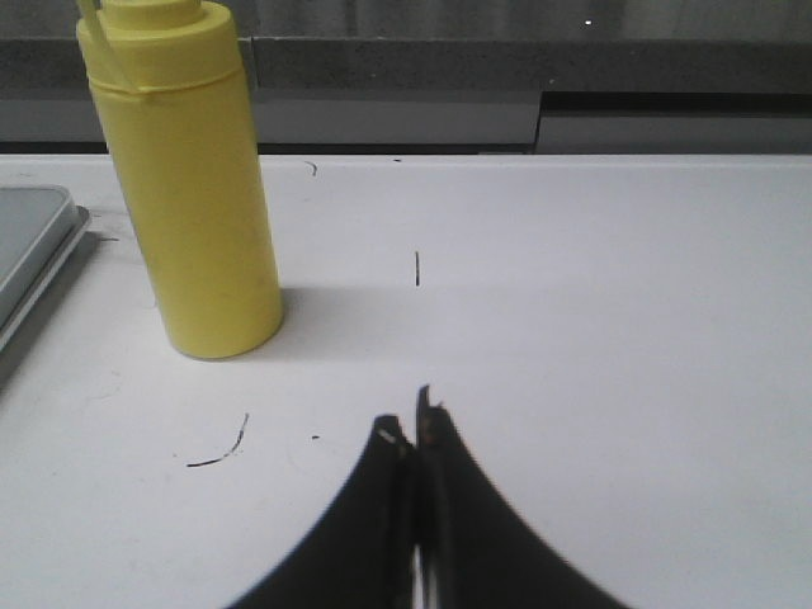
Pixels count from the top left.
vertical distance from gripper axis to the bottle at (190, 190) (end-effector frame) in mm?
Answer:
17mm up
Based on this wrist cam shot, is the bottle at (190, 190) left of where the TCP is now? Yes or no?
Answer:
yes
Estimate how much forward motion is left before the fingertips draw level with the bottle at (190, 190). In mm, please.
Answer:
about 166mm
